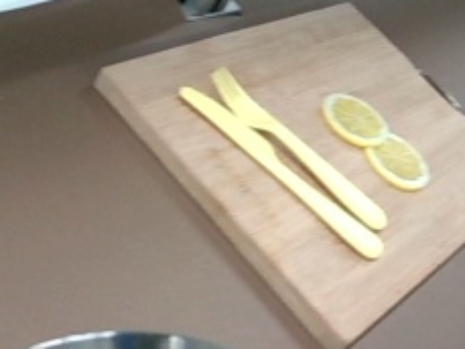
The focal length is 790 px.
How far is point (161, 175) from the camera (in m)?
0.507
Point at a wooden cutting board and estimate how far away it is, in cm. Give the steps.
Location: (303, 57)
Opposite edges: (225, 34), (432, 271)
Apparent size = sqrt((432 - 225)**2 + (271 - 34)**2) = 315 px
Physical size ~ 23.6 cm
Depth = focal length * physical size / apparent size = 790 * 23.6 / 315 = 59.2 cm
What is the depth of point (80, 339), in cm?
11.4
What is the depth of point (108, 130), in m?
0.509
